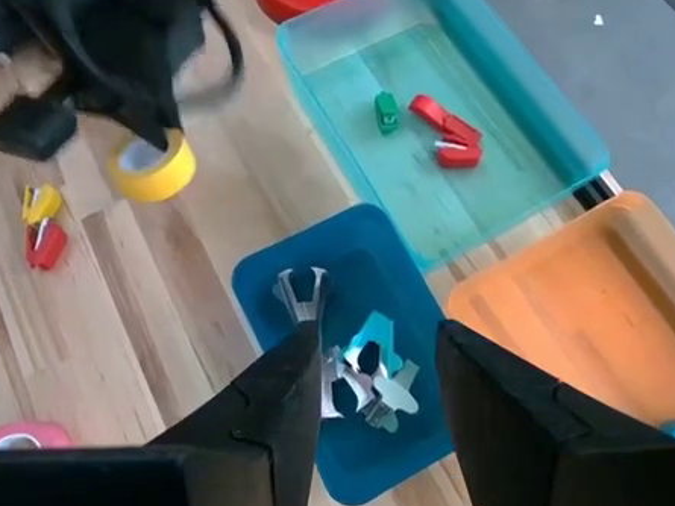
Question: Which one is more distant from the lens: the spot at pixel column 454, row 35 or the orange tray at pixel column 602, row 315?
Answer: spot at pixel column 454, row 35

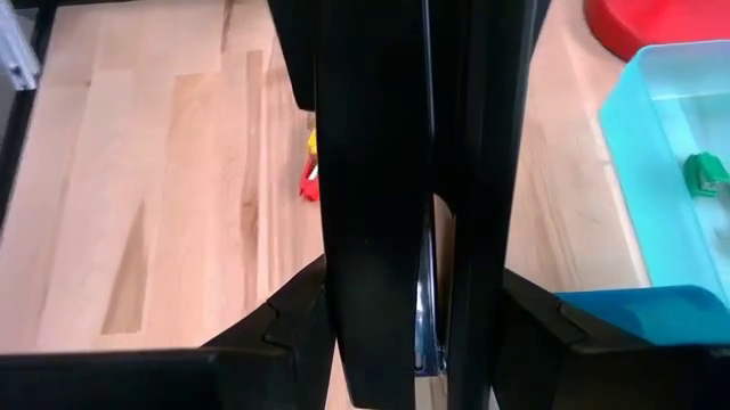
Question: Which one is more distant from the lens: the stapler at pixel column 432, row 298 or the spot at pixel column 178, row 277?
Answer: spot at pixel column 178, row 277

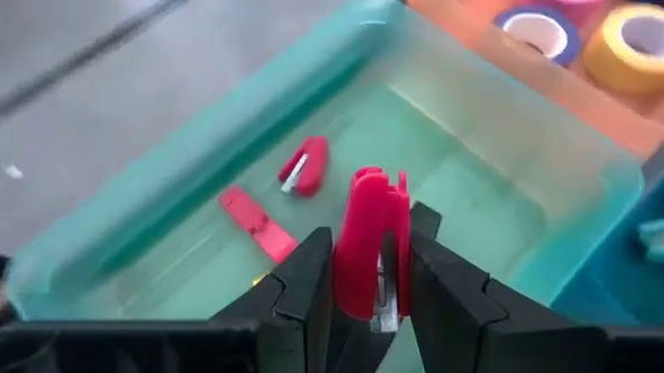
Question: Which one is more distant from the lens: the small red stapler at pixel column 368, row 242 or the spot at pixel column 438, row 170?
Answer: spot at pixel column 438, row 170

